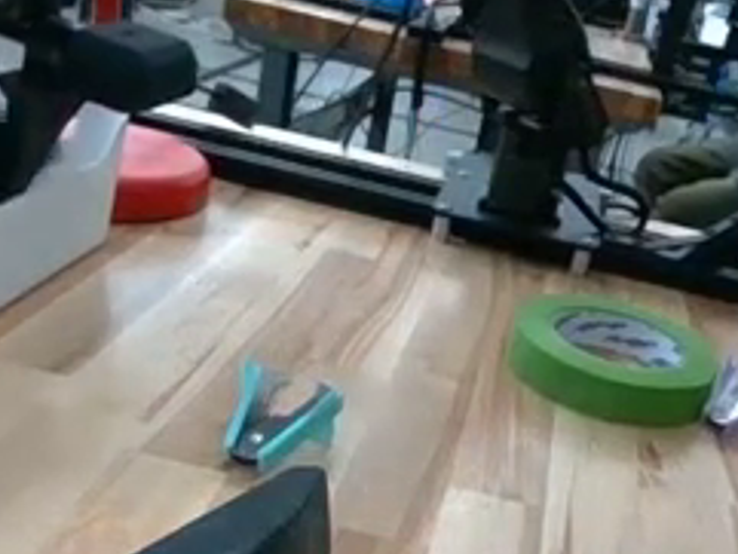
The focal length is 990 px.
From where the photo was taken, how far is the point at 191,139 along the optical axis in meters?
0.821

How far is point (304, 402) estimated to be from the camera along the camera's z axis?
0.485 metres

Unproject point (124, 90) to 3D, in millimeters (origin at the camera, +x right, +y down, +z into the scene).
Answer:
(-106, -82, 471)

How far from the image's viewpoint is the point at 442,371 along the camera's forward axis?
540mm

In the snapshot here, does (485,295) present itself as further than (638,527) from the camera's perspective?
Yes

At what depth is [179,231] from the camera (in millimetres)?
673

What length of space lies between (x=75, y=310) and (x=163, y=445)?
5.32 inches

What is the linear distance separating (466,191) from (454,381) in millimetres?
289

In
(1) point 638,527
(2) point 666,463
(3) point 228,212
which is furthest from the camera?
(3) point 228,212

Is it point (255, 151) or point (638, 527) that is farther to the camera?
point (255, 151)

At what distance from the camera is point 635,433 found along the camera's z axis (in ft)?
1.669

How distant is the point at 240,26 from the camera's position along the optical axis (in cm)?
186.1

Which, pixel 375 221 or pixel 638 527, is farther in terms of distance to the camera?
pixel 375 221

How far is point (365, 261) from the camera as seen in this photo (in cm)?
67.9

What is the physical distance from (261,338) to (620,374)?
0.193m

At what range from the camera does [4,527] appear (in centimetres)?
36.6

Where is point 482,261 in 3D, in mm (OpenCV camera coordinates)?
(84, -11, 720)

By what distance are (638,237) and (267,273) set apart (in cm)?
30.2

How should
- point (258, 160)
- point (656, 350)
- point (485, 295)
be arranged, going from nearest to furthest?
point (656, 350), point (485, 295), point (258, 160)

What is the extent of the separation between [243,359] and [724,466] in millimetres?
254

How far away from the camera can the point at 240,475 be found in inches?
16.44

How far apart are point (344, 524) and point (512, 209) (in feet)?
1.331

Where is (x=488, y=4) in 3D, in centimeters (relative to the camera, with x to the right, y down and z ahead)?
(8.4, -18.6, 69.3)
